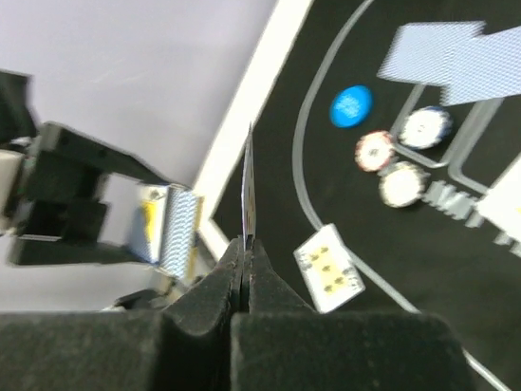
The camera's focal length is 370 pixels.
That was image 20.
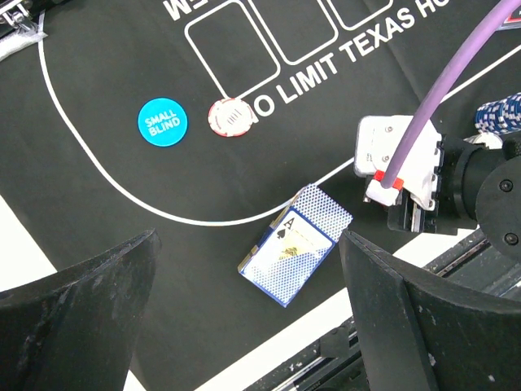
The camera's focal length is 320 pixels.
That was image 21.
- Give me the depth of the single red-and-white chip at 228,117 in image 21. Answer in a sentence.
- That's 341 millimeters.
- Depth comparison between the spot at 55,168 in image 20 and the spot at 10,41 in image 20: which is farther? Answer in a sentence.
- The spot at 10,41 in image 20, it's more distant.
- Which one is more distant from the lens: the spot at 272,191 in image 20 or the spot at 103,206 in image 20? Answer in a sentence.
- It would be the spot at 272,191 in image 20.
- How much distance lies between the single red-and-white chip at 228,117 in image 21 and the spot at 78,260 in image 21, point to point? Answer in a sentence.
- The distance is about 219 millimeters.
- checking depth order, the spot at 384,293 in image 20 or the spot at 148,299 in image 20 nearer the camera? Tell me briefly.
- The spot at 384,293 in image 20.
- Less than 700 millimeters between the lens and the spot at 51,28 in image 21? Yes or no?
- yes
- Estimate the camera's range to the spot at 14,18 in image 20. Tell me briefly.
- Depth: 495 millimeters.
